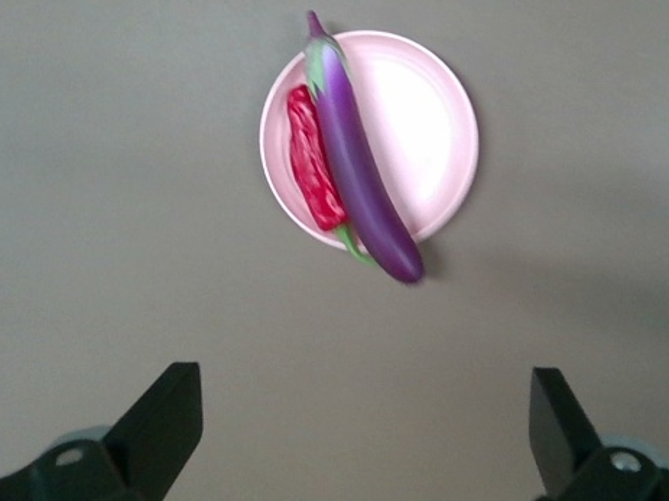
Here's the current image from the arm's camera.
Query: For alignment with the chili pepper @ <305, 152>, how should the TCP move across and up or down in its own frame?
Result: left 8 cm, up 6 cm
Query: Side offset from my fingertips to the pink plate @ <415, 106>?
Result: right 2 cm
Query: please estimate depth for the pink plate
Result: around 51 cm
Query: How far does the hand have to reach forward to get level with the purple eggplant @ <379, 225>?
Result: around 31 cm
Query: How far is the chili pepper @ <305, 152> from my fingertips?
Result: around 36 cm
